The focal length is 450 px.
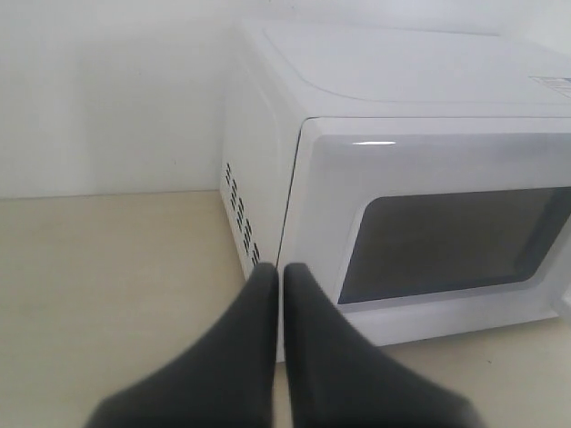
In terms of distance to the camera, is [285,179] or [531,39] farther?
[531,39]

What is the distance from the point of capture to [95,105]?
0.56 m

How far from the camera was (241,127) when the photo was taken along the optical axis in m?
0.50

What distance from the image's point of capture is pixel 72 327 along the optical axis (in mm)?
458

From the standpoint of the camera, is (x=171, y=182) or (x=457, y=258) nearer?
(x=457, y=258)

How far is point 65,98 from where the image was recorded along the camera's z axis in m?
0.54

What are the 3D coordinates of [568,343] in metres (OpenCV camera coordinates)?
(0.328, 0.149, 0.531)

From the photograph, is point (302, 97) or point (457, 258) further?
point (457, 258)

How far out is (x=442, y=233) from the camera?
382 mm

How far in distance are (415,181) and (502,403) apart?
26.8cm

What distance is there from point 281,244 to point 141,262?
24.1 cm

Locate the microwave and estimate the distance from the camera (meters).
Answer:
[405, 79], 0.405 meters

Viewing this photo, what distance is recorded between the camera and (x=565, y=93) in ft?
1.43

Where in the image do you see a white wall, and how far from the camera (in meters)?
(104, 89), 0.549 meters

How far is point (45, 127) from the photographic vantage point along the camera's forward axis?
0.56 meters

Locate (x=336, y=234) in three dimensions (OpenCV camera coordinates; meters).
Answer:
(0.040, 0.016, 0.351)

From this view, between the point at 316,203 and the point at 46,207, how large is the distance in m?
0.45

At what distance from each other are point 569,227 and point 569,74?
0.20 metres

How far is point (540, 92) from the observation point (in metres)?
0.43
